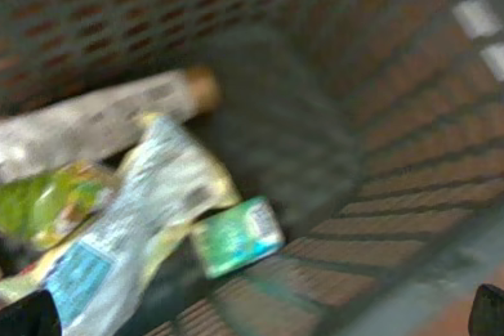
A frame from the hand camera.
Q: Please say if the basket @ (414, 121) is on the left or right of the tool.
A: right
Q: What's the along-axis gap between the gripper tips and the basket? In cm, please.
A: 27.9
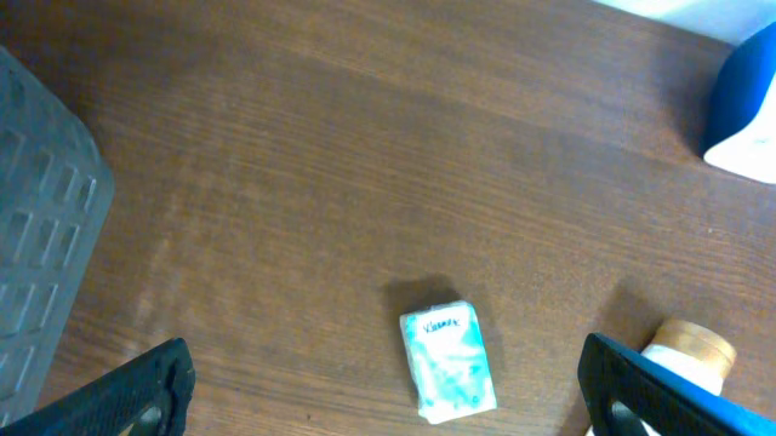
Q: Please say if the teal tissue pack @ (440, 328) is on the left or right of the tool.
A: right
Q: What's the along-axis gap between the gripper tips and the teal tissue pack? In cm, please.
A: 14.6
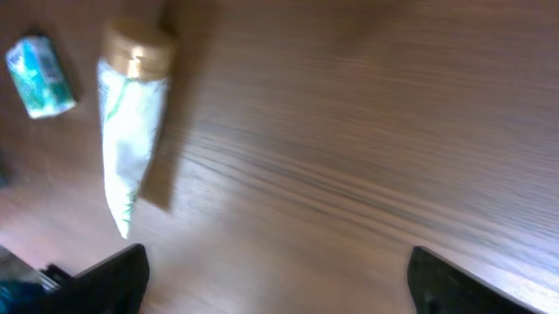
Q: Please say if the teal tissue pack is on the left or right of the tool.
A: left
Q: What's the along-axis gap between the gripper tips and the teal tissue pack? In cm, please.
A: 24.4
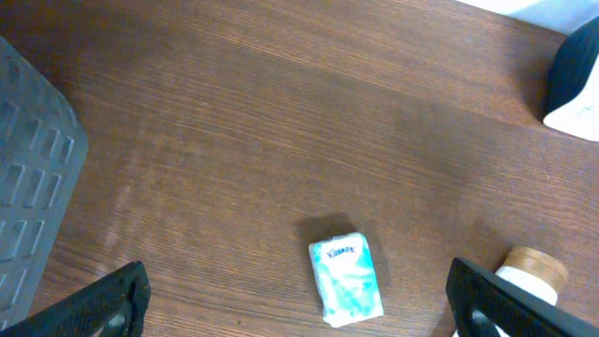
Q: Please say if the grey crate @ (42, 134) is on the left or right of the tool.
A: left
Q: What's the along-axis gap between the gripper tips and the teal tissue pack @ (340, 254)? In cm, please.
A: 14.6
